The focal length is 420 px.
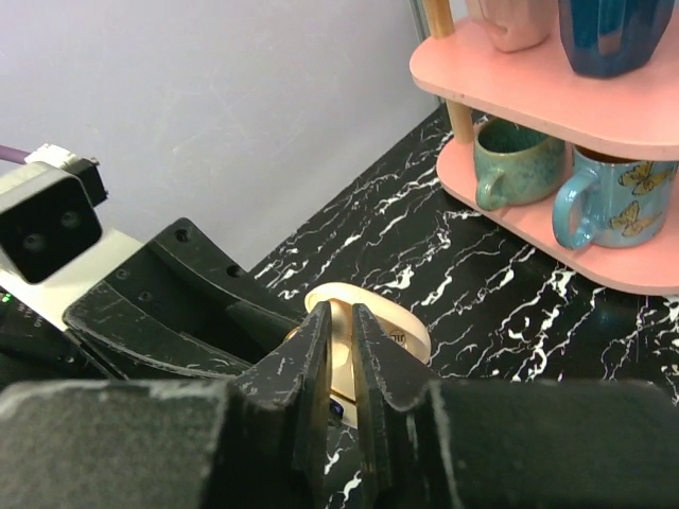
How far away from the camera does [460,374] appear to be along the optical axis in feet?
1.437

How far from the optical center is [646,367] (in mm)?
375

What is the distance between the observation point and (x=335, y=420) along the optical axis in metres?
0.159

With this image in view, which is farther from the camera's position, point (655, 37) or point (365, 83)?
point (365, 83)

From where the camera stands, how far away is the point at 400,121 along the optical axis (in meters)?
0.797

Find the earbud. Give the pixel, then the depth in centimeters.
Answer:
(345, 355), 15.3 centimeters

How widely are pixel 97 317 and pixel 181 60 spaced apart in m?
0.486

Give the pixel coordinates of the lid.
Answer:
(387,315)

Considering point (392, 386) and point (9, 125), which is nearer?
point (392, 386)

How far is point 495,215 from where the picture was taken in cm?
52.6

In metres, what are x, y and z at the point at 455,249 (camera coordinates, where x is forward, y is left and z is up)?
(0.550, -0.148, 0.012)

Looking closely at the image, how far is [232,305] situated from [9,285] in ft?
0.329

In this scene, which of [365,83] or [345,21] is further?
[365,83]

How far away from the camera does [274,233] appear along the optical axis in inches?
28.42

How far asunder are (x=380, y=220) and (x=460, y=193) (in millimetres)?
132

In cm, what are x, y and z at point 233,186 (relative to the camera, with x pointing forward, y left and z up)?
(66.2, 17.5, 11.6)

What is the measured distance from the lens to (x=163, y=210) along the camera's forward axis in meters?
0.613

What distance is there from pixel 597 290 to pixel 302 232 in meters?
0.436

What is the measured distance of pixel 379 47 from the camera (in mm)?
714
